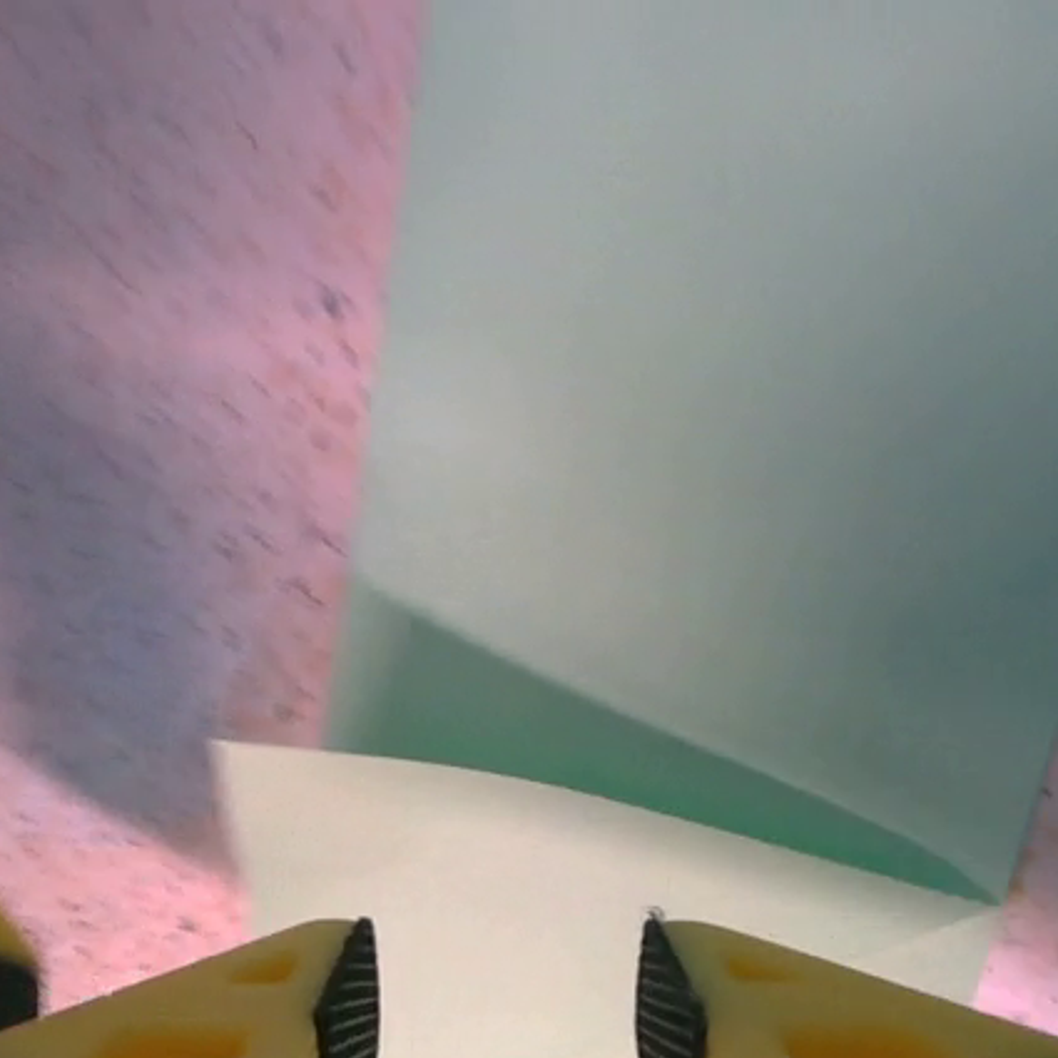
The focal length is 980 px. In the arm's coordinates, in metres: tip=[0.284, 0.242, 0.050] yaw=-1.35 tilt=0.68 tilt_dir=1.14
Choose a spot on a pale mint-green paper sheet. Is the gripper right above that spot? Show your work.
Pale mint-green paper sheet: at (785, 297)
Where the gripper would land: (684, 849)
Error right in the image ~ 0.013 m
Error up in the image ~ 0.069 m
Image right, in the arm's axes = (cos(yaw), sin(yaw)) = (cos(-1.35), sin(-1.35)) = (0.219, -0.976)
Image up, in the arm's axes = (-sin(yaw), cos(yaw)) = (0.976, 0.219)
Move = error right * image right + error up * image up = 0.013 * (0.219, -0.976) + 0.069 * (0.976, 0.219) = (0.070, 0.002) m
New position = tip + move = (0.284, 0.242) + (0.070, 0.002) = (0.354, 0.244) m
Distance to move = sqrt(0.070**2 + 0.002**2) = 0.070 m
Lined up (within 0.02 m)? 0.070 >= 0.02, so no
